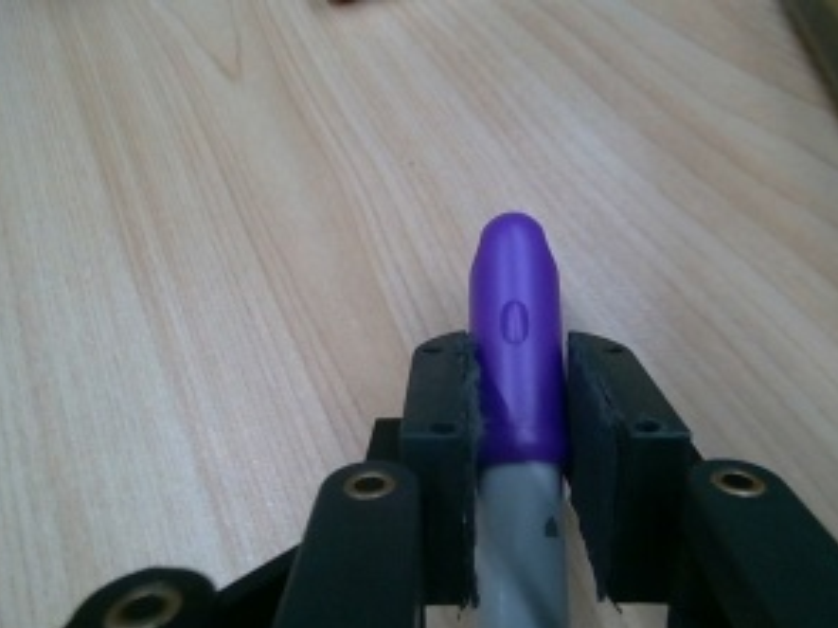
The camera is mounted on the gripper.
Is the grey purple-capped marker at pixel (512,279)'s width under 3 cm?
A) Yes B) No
A
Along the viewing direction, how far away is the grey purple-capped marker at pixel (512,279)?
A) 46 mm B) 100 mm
B
